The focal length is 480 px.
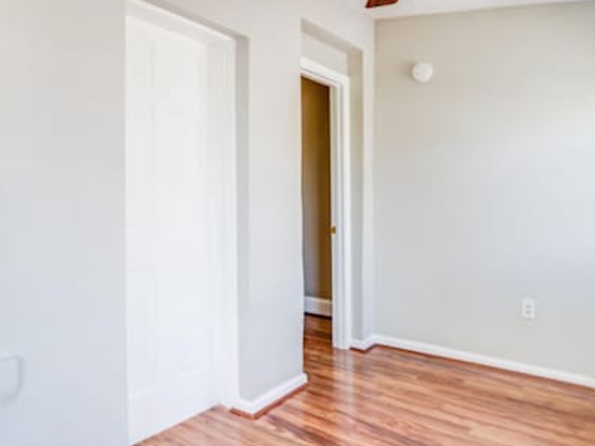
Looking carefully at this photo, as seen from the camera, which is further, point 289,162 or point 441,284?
point 441,284

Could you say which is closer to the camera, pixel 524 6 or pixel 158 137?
pixel 158 137

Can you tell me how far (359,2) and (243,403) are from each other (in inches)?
101

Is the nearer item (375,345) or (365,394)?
(365,394)

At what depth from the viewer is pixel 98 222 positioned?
5.81 ft

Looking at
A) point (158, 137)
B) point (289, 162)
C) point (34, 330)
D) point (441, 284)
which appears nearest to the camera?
point (34, 330)

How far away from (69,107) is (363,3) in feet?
7.22

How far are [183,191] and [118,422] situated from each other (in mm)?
1093

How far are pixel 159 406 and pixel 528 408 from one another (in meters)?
1.97

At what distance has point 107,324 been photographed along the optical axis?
1.82 m

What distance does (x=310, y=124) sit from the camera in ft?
14.7

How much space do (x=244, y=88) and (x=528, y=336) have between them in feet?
7.82

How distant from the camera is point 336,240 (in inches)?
141

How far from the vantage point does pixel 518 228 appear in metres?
3.14

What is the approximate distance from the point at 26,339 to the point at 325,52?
101 inches

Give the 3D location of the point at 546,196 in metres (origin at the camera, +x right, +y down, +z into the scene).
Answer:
(1.56, -0.16, 3.04)

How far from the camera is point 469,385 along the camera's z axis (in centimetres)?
297

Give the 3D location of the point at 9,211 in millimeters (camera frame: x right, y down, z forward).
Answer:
(-922, -36, 1517)

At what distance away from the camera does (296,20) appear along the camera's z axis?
274 cm

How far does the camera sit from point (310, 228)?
468 centimetres

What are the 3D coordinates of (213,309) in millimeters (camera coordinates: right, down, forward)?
(-454, 467, 2579)

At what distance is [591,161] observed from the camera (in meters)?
2.90

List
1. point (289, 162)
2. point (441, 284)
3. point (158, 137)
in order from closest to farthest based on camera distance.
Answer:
point (158, 137)
point (289, 162)
point (441, 284)
